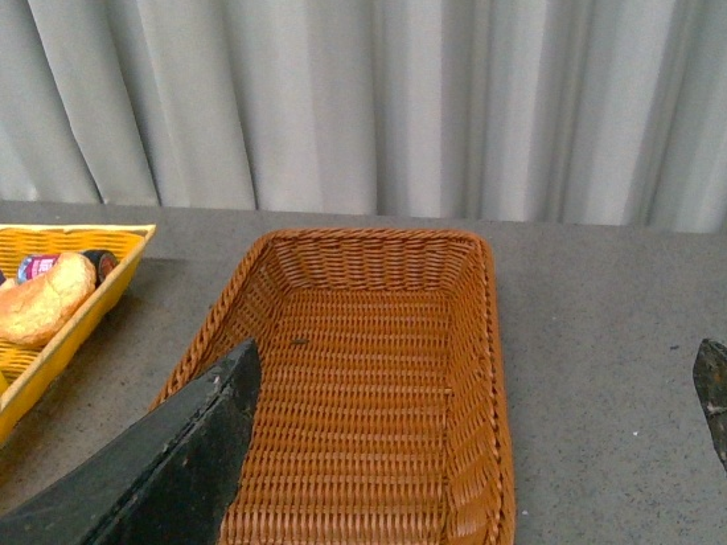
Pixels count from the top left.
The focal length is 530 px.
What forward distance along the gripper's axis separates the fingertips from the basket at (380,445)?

The basket at (380,445) lies ahead of the gripper tips, along the gripper axis, by 19 cm.

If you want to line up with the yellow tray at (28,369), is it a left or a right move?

With respect to the fingers, the yellow tray is located on the left.

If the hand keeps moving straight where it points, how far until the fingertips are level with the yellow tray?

Ignoring sideways offset, the yellow tray is ahead of the fingertips along the gripper's pointing direction by 22 cm.

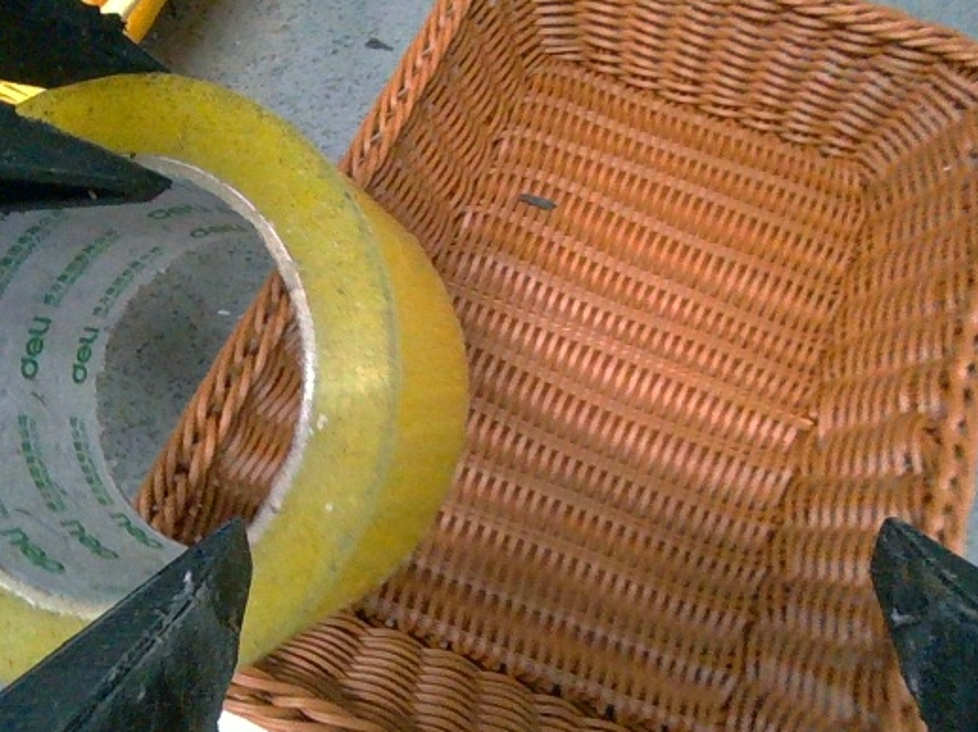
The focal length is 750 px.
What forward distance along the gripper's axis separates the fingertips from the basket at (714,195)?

The basket at (714,195) lies ahead of the gripper tips, along the gripper axis, by 26 cm.

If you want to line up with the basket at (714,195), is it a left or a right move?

With respect to the fingers, the basket at (714,195) is located on the right.

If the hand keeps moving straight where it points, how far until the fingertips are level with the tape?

Ignoring sideways offset, the tape is ahead of the fingertips along the gripper's pointing direction by 3 cm.

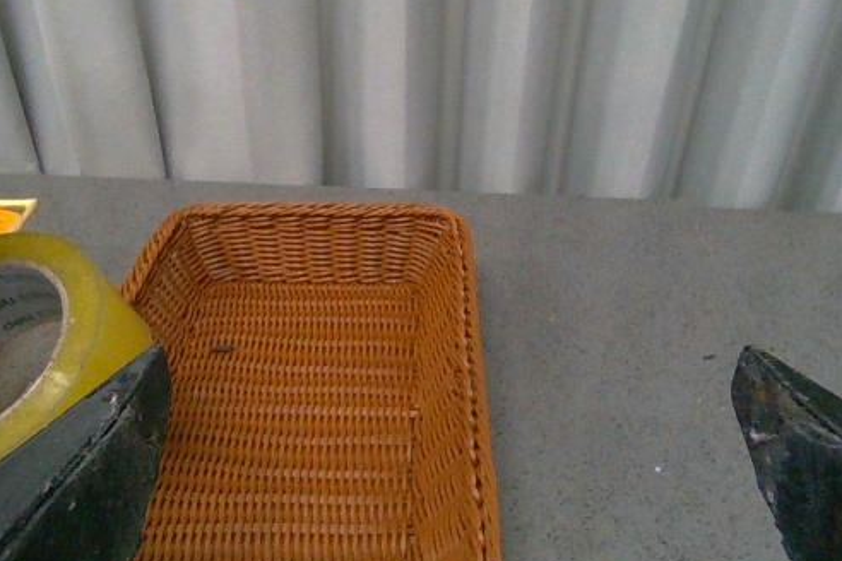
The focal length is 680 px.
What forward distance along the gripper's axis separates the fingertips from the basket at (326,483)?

The basket at (326,483) lies ahead of the gripper tips, along the gripper axis, by 19 cm.

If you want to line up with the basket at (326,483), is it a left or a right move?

With respect to the fingers, the basket at (326,483) is located on the left.

